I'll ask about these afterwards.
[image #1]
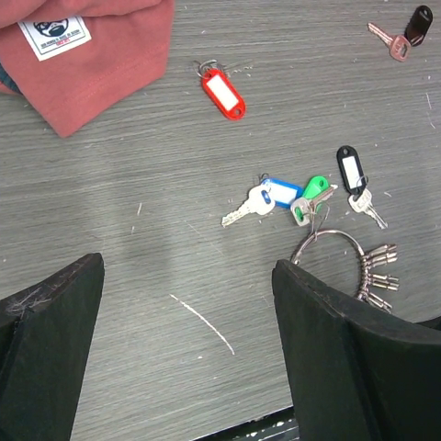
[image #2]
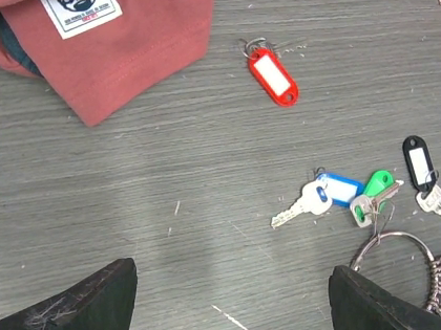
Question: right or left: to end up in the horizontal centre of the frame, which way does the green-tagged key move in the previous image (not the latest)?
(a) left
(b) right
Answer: a

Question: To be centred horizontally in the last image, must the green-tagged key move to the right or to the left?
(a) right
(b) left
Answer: b

